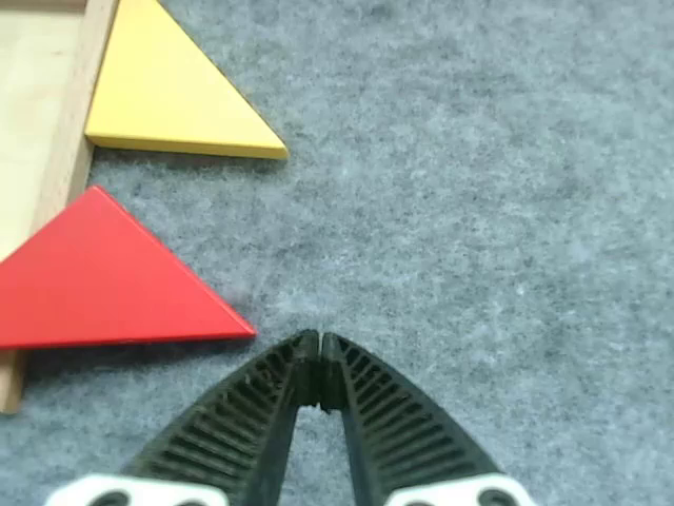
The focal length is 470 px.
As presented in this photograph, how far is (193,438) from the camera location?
0.085 meters

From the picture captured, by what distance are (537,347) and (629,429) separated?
0.034m

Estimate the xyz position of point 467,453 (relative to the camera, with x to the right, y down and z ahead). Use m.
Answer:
(0.021, 0.036, 0.085)

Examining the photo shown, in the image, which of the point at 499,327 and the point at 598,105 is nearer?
the point at 499,327

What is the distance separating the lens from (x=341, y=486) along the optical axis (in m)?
0.135

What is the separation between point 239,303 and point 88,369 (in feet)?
0.160

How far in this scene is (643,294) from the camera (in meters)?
0.148

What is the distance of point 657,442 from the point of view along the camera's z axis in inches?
5.43

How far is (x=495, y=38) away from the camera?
0.178m

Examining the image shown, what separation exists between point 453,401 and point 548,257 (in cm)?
5.5

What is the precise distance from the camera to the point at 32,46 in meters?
0.175

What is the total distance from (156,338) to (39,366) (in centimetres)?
4.3

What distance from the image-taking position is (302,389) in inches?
4.45

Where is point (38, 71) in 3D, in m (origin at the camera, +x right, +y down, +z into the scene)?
(-0.113, -0.066, 0.172)

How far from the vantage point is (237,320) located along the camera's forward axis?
13.7 cm

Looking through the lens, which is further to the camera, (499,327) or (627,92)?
(627,92)

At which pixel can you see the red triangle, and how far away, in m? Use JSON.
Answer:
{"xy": [95, 275], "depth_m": 0.137}
